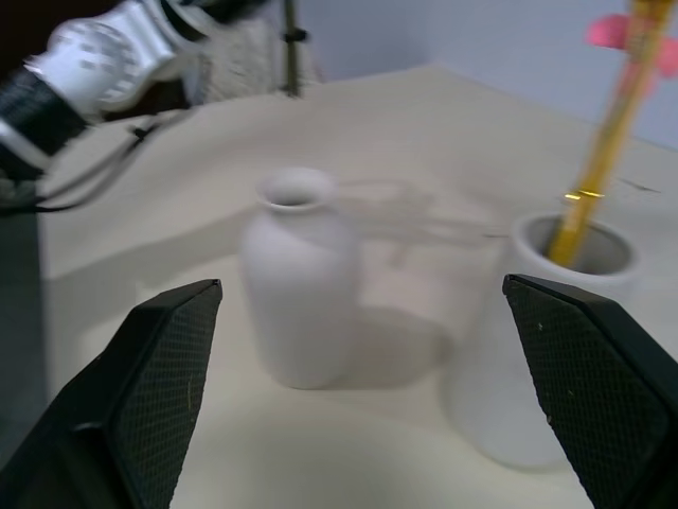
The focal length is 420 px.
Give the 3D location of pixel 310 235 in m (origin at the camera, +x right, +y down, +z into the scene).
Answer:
(-0.011, -0.009, 0.226)

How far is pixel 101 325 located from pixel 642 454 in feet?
1.170

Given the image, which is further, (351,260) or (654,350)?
(351,260)

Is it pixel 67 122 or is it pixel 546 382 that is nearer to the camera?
pixel 546 382

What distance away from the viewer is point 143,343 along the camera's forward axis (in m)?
0.066

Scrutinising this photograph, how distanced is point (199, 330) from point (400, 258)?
326mm

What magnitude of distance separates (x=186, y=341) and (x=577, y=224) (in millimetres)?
192

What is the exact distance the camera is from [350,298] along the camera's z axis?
0.818 feet

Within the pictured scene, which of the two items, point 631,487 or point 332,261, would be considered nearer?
point 631,487

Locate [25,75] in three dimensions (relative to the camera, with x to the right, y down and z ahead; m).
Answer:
(-0.202, -0.117, 0.275)

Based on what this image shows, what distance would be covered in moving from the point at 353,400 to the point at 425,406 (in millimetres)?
47

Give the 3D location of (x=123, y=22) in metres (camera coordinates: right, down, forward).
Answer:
(-0.143, -0.157, 0.284)

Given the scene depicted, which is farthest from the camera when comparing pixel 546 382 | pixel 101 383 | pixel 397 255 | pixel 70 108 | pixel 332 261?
pixel 397 255

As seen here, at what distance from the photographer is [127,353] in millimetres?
64

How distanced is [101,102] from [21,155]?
6.4 centimetres

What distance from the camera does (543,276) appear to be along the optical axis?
7.32 inches

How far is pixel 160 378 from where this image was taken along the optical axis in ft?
0.220

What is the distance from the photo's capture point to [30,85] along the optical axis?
0.274 metres

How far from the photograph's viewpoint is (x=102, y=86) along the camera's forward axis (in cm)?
28.8

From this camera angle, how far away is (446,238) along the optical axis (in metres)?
0.425

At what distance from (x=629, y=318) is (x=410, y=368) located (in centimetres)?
23.6

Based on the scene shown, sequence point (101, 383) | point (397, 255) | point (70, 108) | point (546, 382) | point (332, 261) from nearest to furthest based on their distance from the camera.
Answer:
point (101, 383) < point (546, 382) < point (332, 261) < point (70, 108) < point (397, 255)

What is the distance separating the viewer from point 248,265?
0.240 metres
